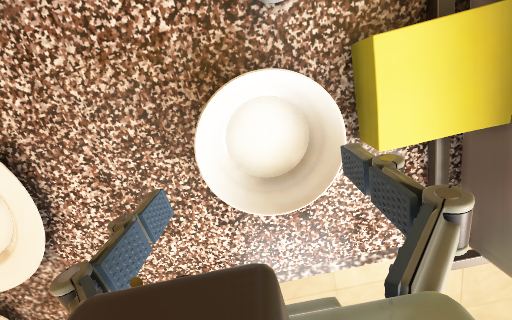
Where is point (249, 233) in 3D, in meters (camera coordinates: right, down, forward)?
(-0.009, 0.105, 0.314)

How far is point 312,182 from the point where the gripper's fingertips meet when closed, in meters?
0.103

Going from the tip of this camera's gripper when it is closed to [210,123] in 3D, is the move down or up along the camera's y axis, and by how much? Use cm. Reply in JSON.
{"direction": "up", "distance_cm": 5.4}

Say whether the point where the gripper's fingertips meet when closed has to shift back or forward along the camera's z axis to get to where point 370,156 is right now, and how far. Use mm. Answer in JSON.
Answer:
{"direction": "back", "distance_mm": 38}

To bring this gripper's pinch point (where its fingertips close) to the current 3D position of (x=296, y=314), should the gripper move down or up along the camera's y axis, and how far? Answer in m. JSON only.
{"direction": "down", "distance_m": 0.017}

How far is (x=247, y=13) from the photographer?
8.96 inches

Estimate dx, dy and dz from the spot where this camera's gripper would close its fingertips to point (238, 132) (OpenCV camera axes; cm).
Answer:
(-1.8, -4.9, 8.9)

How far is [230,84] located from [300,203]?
0.143m

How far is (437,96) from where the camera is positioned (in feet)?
0.686

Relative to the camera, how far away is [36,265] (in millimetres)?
304

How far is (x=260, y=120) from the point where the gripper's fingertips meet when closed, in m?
0.105

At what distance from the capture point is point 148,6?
0.735ft

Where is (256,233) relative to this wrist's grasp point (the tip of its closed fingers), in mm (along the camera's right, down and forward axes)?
(3, 89, 143)

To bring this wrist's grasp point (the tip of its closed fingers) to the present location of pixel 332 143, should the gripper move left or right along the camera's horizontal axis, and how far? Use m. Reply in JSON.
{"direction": "right", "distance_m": 0.083}

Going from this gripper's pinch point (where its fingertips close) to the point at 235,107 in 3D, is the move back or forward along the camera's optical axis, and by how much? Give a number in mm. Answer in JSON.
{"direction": "forward", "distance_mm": 77}

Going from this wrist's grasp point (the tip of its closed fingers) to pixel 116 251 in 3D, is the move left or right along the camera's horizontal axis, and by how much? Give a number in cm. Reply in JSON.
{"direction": "left", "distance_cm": 7.0}

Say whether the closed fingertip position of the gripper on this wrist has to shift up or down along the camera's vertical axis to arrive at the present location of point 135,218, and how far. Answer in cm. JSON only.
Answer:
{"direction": "down", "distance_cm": 2.1}

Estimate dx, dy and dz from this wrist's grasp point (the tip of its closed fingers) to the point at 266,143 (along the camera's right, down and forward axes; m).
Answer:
(0.015, -0.036, 0.094)

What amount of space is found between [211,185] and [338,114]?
14.4cm

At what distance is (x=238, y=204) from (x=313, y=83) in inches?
5.64
